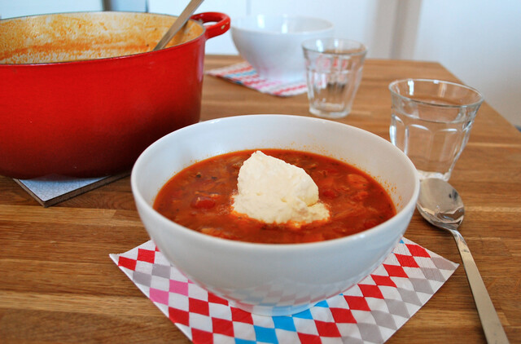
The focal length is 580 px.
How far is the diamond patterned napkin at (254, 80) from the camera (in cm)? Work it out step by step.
Edge pixels: (221, 67), (305, 93)
Actual size ≈ 12.4 cm
Apparent size = √((305 - 221)² + (93 - 67)²) = 88 px
Depth = focal length · actual size / apparent size = 580 · 12.4 / 88 = 81.7 cm
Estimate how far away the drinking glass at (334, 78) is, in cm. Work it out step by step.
Edge pixels: (334, 38), (334, 119)
Actual size ≈ 10.3 cm
Apparent size = 119 - 38 = 81 px
Depth = focal length · actual size / apparent size = 580 · 10.3 / 81 = 73.8 cm
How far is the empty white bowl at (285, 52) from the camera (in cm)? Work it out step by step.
Edge pixels: (230, 32), (333, 34)
Actual size ≈ 14.2 cm
Apparent size = √((333 - 230)² + (34 - 32)²) = 103 px
Depth = focal length · actual size / apparent size = 580 · 14.2 / 103 = 80.0 cm
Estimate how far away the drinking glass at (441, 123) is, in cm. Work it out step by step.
Edge pixels: (435, 79), (435, 177)
Actual size ≈ 9.9 cm
Apparent size = 177 - 79 = 98 px
Depth = focal length · actual size / apparent size = 580 · 9.9 / 98 = 58.6 cm
